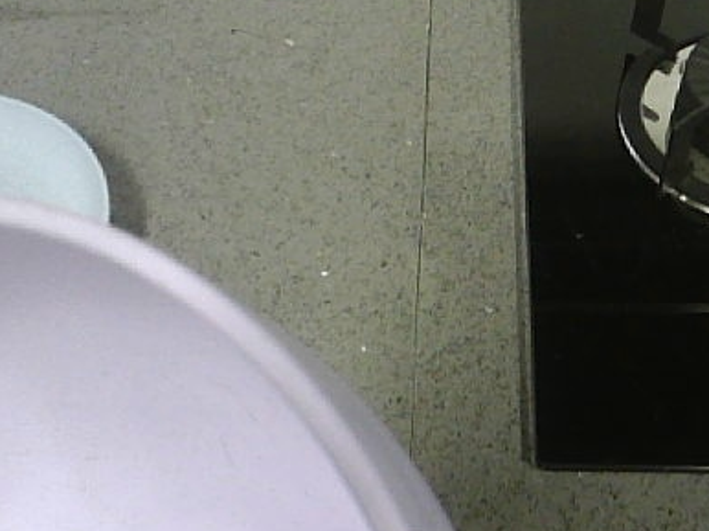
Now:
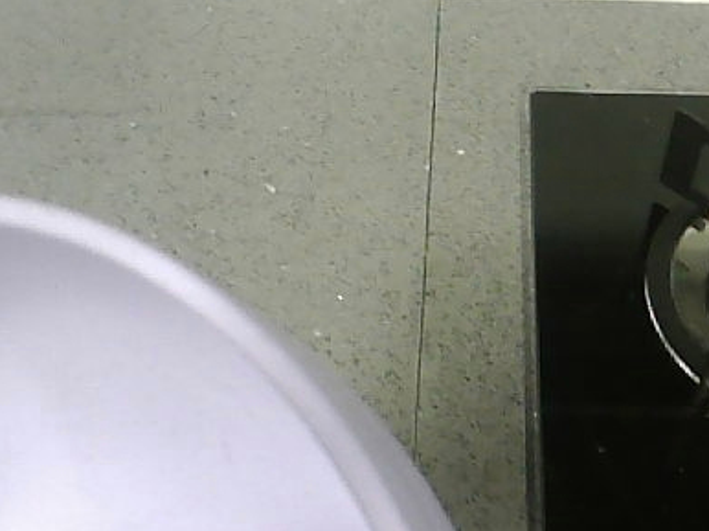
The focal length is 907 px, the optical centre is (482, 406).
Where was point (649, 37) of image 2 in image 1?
out of view
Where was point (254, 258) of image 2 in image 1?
[277, 98]
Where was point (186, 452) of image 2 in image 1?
moved
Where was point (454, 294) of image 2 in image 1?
[453, 125]
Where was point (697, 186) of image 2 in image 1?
[663, 28]
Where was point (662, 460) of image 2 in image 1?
[632, 244]
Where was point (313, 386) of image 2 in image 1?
moved
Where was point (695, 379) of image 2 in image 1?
[657, 180]
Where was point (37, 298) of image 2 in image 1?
moved
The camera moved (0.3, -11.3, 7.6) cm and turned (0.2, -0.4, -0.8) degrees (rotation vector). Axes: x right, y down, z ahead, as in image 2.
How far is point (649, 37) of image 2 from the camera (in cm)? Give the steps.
In image 1: out of view, so can't triangulate
Depth by eye ≈ 62.7 cm
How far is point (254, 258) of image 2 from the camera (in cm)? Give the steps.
In image 1: (277, 98)
Lens distortion: small
Corrected for the turn = (277, 98) rotated by (-0.2, 0.4, 0.8) degrees = (288, 99)
Shift in y = 99 - 258 = -159 px
Pixels from centre = 99 - 406 = -307 px
Depth = (focal length · move down - pixels from centre · move ahead) / shift = (907 · (-11.3) - (-307) · 7.6) / (-159) = (-10249.1 - (-2333.2)) / (-159) = -7915.9 / (-159) = 49.8 cm
